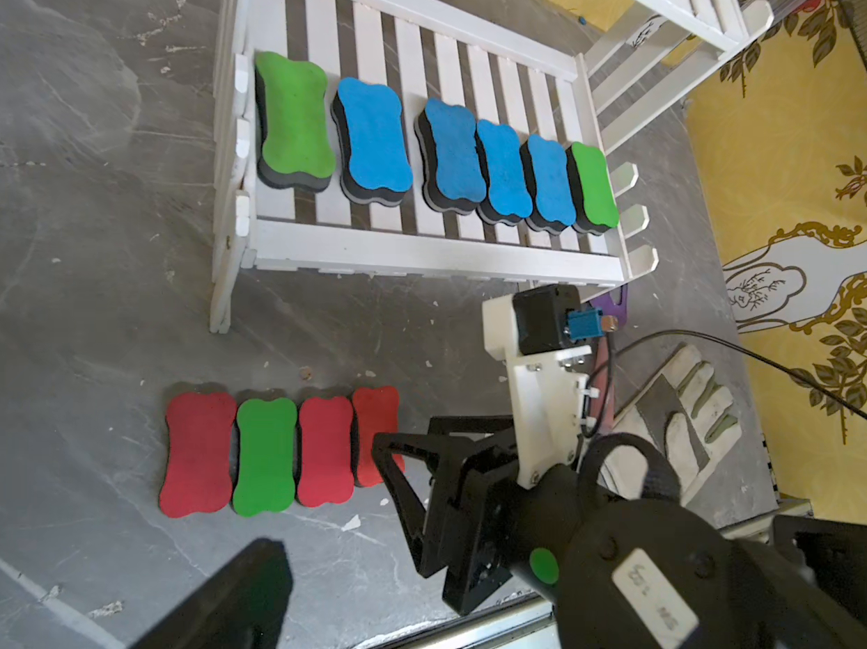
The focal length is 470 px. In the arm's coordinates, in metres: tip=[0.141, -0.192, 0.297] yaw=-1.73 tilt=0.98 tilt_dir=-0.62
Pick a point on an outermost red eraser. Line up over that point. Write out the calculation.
Outermost red eraser: at (201, 414)
Going straight down, the gripper lands at: (267, 517)
Gap right in the image ≈ -0.052 m
Gap up in the image ≈ 0.060 m
Image right, in the arm's axes = (cos(yaw), sin(yaw)) = (cos(-1.73), sin(-1.73)) = (-0.159, -0.987)
Image up, in the arm's axes = (-sin(yaw), cos(yaw)) = (0.987, -0.159)
Move = gap right * image right + gap up * image up = -0.052 * (-0.159, -0.987) + 0.060 * (0.987, -0.159) = (0.067, 0.042) m
Target = tip + move = (0.141, -0.192) + (0.067, 0.042) = (0.208, -0.150) m
Length of the move = sqrt(0.067^2 + 0.042^2) = 0.079 m
Already lined up (within 0.02 m)? 0.079 >= 0.02, so no
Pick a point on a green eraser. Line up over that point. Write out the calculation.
Green eraser: at (290, 84)
Going straight down, the gripper lands at: (267, 517)
Gap right in the image ≈ -0.046 m, ignoring height (the point only appears right of the landing spot because of the viewpoint)
Gap up in the image ≈ 0.212 m
Image right, in the arm's axes = (cos(yaw), sin(yaw)) = (cos(-1.73), sin(-1.73)) = (-0.159, -0.987)
Image up, in the arm's axes = (-sin(yaw), cos(yaw)) = (0.987, -0.159)
Move = gap right * image right + gap up * image up = -0.046 * (-0.159, -0.987) + 0.212 * (0.987, -0.159) = (0.217, 0.012) m
Target = tip + move = (0.141, -0.192) + (0.217, 0.012) = (0.358, -0.180) m
Length of the move = sqrt(0.217^2 + 0.012^2) = 0.217 m
Already lined up (within 0.02 m)? 0.217 >= 0.02, so no
